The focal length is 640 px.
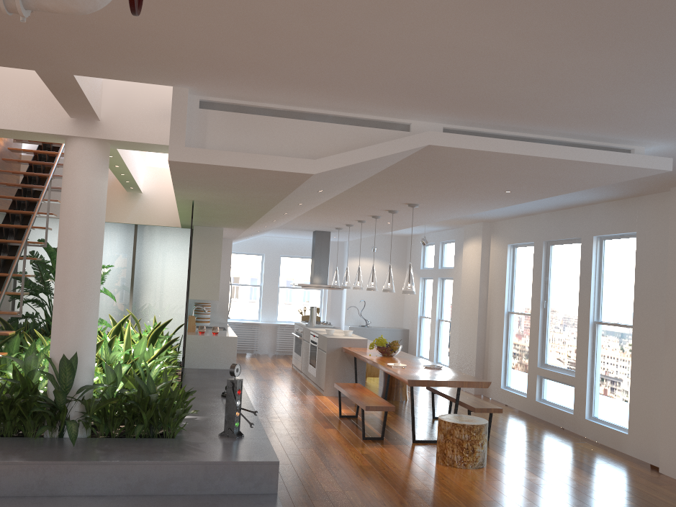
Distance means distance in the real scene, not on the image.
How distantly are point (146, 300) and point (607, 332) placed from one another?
5.99 m

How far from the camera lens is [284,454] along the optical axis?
588 cm

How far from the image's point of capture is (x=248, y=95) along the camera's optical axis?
386cm

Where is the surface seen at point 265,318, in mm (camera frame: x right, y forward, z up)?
(-1572, 13745, -1407)

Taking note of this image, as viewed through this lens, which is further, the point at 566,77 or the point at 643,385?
the point at 643,385

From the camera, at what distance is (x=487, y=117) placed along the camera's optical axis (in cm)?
407

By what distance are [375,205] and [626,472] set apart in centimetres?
371

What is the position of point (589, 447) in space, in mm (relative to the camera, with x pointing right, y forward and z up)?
(2714, 6904, -2091)

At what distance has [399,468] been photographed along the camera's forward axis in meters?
5.65

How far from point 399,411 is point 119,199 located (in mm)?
4774

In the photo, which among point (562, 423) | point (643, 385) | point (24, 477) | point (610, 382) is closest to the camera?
point (24, 477)

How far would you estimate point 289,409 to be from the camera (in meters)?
7.94

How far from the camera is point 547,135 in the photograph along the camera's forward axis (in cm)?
445

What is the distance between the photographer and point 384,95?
12.2ft

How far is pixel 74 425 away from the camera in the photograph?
4409 mm

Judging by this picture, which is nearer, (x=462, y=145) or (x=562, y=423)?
(x=462, y=145)

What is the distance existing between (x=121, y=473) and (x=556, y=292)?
6.06 metres

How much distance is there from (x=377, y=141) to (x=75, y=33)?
1.93 metres

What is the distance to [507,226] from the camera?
31.4 ft

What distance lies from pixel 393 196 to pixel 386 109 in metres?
2.54

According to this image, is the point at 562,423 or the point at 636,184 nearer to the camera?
the point at 636,184

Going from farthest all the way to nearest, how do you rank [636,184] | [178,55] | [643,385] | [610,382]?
[610,382], [643,385], [636,184], [178,55]

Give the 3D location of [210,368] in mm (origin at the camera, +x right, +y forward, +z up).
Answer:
(-1701, 8469, -1532)
